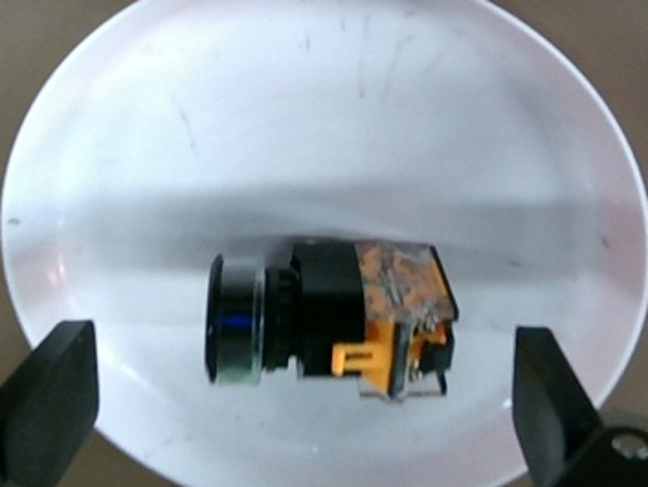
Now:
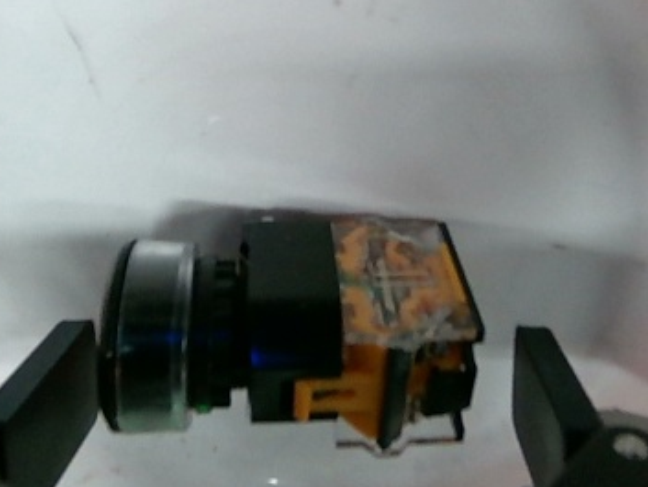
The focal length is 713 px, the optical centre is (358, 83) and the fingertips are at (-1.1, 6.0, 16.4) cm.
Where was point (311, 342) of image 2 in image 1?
[344, 322]
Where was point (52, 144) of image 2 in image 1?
[162, 188]
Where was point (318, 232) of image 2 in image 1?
[347, 251]
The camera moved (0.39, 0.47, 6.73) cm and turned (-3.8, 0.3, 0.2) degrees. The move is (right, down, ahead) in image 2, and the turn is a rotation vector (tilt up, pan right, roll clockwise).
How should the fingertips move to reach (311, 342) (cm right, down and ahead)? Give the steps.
In image 1: (344, 322)
Lens distortion: small
Corrected for the turn = (344, 322) rotated by (3.8, -0.3, -0.2) degrees = (341, 271)
Parallax in y = 271 - 342 = -71 px
Pixels from centre = 271 - 83 = 188 px
Depth = (focal length * move down - pixels from centre * move ahead) / parallax = (713 * 0.47 - 188 * 6.73) / (-71) = (335.11 - 1265.24) / (-71) = -930.13 / (-71) = 13.1 cm
Right of the camera = (x - centre x) * depth / focal length = (311 - 358) * 13.1 / 713 = -0.9 cm
Down from the camera = (y - centre y) * depth / focal length = (342 - 83) * 13.1 / 713 = 4.8 cm
Offset = (right, down, depth) - fingertips = (-0.9, 4.8, 13.1) - (-1.1, 6.0, 16.4) = (0.2, -1.2, -3.3) cm
Would the fingertips close on that exact spot? maybe
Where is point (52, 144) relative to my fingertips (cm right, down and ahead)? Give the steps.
In image 1: (162, 188)
Lens distortion: small
Corrected for the turn = (162, 188) rotated by (3.8, -0.3, -0.2) degrees = (160, 141)
Parallax in x = 160 - 52 = 108 px
Pixels from centre = 160 - 358 = -198 px
Depth = (focal length * move right - pixels from centre * move ahead) / parallax = (713 * 0.39 - (-198) * 6.73) / 108 = (278.07 - (-1332.54)) / 108 = 1610.61 / 108 = 14.9 cm
Right of the camera = (x - centre x) * depth / focal length = (52 - 358) * 14.9 / 713 = -6.4 cm
Down from the camera = (y - centre y) * depth / focal length = (144 - 83) * 14.9 / 713 = 1.3 cm
Offset = (right, down, depth) - fingertips = (-6.4, 1.3, 14.9) - (-1.1, 6.0, 16.4) = (-5.3, -4.7, -1.5) cm
Would the fingertips close on that exact spot? no
